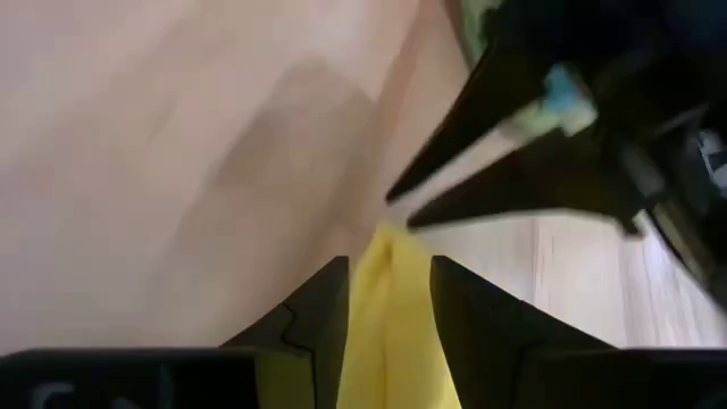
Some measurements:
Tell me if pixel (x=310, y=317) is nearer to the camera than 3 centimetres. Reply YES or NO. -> NO
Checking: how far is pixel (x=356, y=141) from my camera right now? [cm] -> 18.1
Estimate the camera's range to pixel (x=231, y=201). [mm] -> 134
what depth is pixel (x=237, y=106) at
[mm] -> 150
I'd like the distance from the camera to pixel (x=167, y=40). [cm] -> 14.2
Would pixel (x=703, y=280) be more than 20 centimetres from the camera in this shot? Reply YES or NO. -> NO
